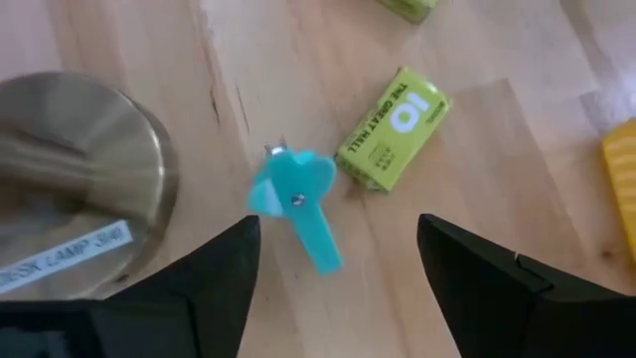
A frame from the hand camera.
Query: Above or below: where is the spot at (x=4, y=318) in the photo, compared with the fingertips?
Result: The spot at (x=4, y=318) appears below the fingertips in the photo.
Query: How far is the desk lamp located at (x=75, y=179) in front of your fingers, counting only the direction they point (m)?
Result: That'd be 0.018 m.
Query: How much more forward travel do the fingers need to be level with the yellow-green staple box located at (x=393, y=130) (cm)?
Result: Approx. 4.0 cm.
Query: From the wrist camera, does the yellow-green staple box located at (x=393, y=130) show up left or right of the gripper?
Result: The yellow-green staple box located at (x=393, y=130)? right.
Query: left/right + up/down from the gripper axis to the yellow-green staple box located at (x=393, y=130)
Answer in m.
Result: Shift 0.022 m to the right and 0.026 m up.
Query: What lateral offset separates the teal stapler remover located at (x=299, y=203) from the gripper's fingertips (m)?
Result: That's 0.016 m to the left.
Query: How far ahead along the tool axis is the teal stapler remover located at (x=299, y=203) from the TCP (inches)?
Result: Around 0.3 in forward.
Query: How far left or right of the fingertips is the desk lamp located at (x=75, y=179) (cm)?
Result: 10.3 cm to the left, approximately.
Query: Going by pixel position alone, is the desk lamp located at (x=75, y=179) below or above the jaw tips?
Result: In the image, the desk lamp located at (x=75, y=179) is above the jaw tips.
